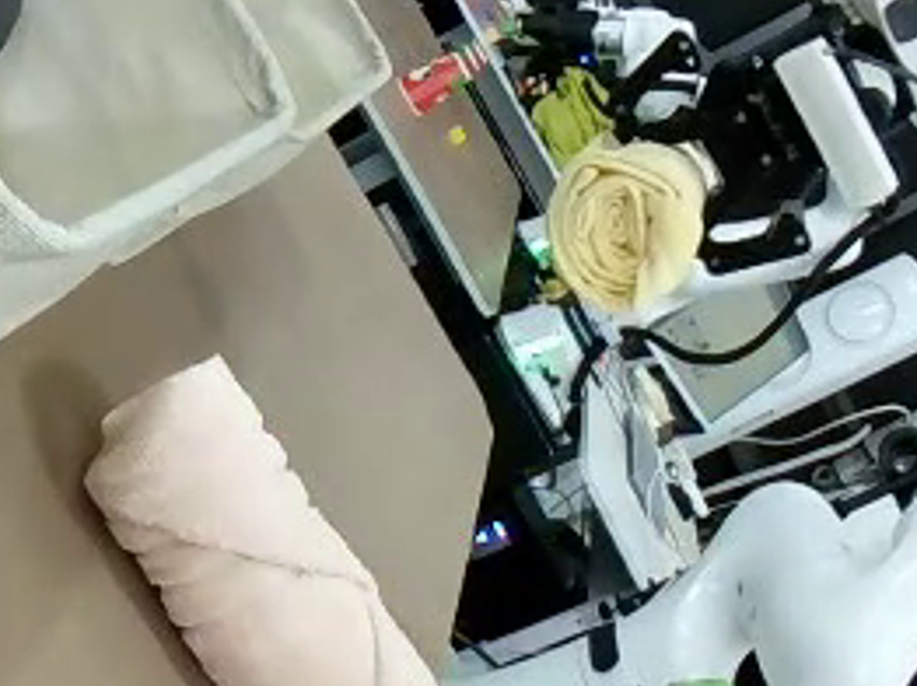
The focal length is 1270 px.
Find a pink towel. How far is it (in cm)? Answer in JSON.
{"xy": [260, 600], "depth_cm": 48.2}
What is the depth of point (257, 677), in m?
0.488
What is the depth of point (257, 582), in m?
0.482
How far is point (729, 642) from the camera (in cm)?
98.7
